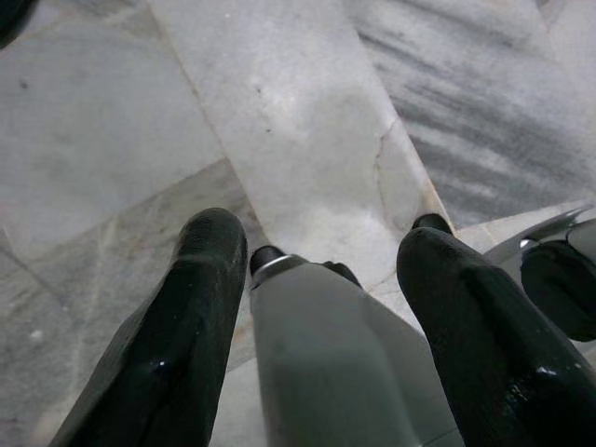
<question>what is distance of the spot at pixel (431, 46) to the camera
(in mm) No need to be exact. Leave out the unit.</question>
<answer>646</answer>
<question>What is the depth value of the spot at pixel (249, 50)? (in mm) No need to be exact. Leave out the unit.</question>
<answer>617</answer>
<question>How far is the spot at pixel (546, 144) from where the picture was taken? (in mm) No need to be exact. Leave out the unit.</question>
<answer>665</answer>
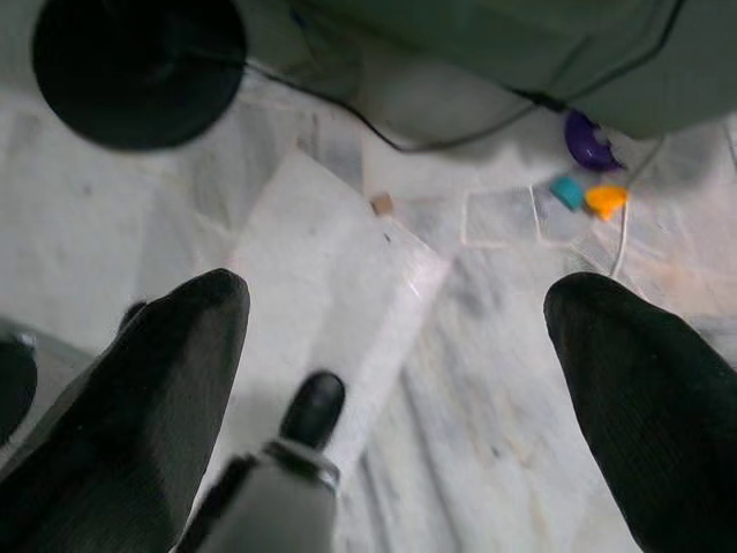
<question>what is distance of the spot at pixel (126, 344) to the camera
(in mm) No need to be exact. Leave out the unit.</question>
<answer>68</answer>
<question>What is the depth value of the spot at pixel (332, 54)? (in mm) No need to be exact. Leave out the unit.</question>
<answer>706</answer>
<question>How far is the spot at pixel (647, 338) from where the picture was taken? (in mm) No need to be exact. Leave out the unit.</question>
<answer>70</answer>
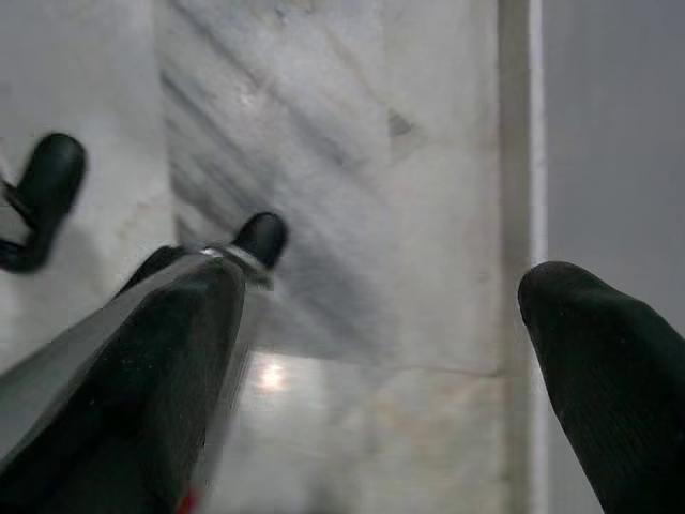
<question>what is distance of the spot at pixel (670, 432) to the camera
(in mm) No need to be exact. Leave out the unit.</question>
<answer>58</answer>
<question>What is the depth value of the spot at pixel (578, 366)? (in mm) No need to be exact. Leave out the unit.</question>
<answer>78</answer>
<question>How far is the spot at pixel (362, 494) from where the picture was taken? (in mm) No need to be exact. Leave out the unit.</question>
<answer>679</answer>
